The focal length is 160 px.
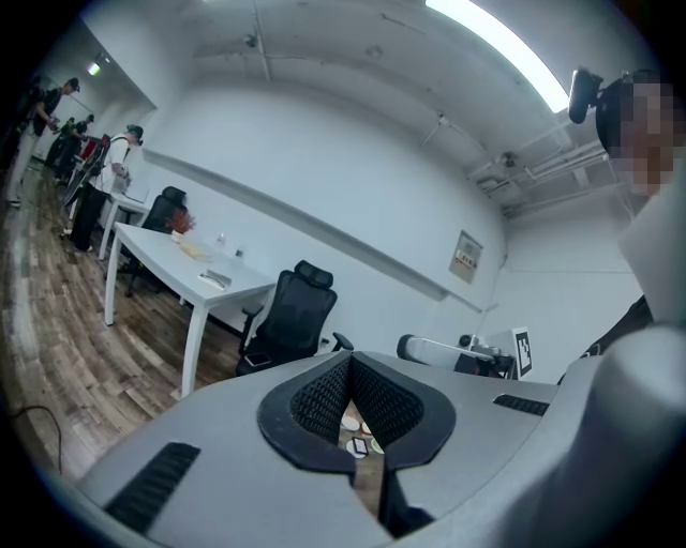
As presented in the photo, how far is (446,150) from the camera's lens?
1558mm

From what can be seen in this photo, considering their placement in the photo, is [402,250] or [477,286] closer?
[402,250]

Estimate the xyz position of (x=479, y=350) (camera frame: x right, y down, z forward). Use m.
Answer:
(0.167, 0.098, 0.158)

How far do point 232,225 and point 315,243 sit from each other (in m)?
0.918

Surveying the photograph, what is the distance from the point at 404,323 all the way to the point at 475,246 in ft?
4.315

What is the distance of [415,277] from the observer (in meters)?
1.722

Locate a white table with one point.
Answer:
(162, 262)

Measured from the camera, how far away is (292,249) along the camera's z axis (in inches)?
61.01

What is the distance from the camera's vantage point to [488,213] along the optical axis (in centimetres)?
173.8

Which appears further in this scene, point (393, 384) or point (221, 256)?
point (221, 256)

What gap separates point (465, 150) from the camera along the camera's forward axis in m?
1.416

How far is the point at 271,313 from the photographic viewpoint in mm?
1146

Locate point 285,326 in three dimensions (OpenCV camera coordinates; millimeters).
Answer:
(-460, 413, 1155)

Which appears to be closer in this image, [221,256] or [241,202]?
[221,256]

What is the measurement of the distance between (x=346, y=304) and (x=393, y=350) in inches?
31.05

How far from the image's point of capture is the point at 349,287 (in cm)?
163.3

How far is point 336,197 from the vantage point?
1.454m

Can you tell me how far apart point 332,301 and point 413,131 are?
2225 mm
